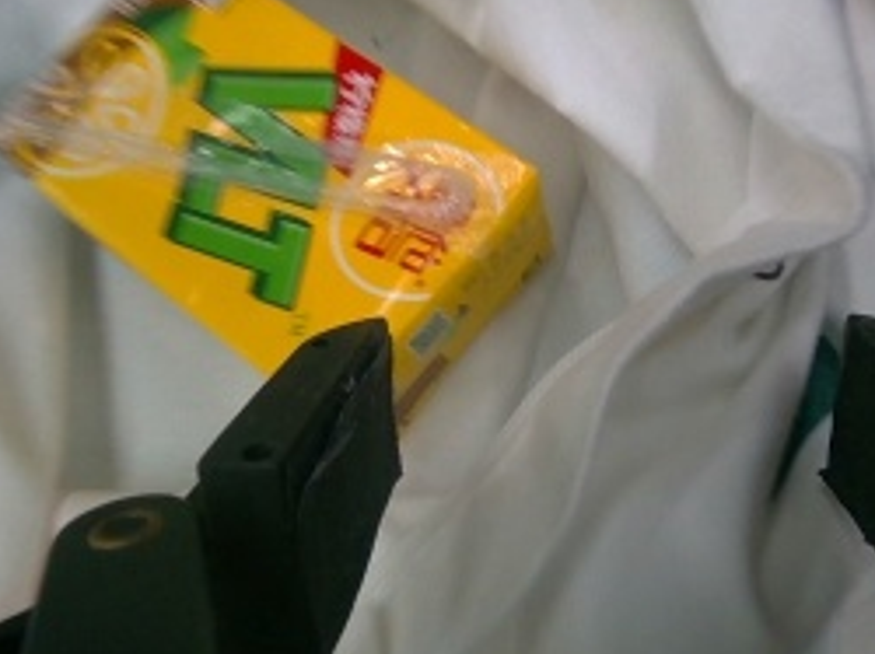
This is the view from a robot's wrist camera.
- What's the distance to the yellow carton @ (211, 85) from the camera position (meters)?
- Roughly 0.161 m.
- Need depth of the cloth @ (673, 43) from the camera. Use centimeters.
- Roughly 17.7 cm.
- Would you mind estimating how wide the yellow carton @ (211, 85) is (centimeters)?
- Roughly 6.4 cm.
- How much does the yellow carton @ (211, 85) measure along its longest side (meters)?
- Roughly 0.107 m.
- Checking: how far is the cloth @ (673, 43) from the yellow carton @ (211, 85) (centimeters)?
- Roughly 10.3 cm.
